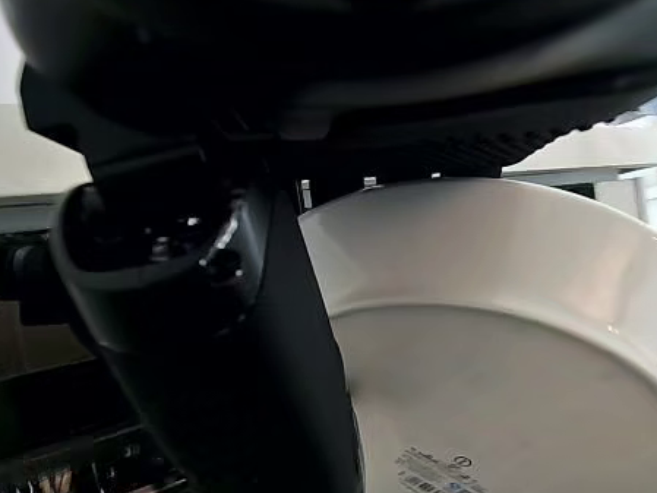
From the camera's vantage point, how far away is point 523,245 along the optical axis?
0.088 m

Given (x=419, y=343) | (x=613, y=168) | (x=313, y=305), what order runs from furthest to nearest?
(x=613, y=168)
(x=419, y=343)
(x=313, y=305)

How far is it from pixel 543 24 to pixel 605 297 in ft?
0.205

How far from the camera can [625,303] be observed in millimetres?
87

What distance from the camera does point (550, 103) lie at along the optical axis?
0.055 meters

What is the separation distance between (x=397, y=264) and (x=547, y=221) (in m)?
0.033

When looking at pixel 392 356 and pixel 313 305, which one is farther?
pixel 392 356

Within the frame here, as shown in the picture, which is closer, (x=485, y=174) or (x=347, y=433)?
(x=347, y=433)

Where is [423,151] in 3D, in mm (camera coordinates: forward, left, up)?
(81, -17, 17)

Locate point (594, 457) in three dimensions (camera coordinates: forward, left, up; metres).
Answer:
(0.096, -0.062, -0.049)

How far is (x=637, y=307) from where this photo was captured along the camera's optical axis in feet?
0.290

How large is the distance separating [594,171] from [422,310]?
0.392 metres

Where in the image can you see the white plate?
(526, 373)

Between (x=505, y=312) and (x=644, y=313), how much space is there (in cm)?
3.4

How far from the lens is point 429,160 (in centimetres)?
8.6

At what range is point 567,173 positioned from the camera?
1.226 feet

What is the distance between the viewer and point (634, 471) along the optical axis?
0.314 feet

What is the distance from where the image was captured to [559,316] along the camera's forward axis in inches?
3.17
